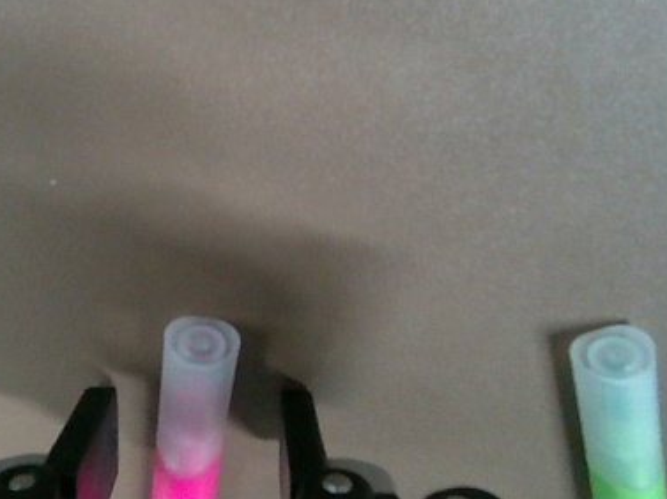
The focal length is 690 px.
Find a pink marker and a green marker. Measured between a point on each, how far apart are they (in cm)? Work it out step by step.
Pink marker: pixel (200, 345), depth: about 14.0 cm
Green marker: pixel (613, 358), depth: about 13.3 cm
Difference across the image: about 8.1 cm
Depth difference = 14.0 - 13.3 = 0.7 cm
Distance = sqrt(difference across the image^2 + depth difference^2) = sqrt(8.1^2 + 0.7^2) = 8.1 cm
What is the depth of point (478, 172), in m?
0.121
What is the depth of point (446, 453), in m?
0.159
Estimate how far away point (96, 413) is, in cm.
14.7
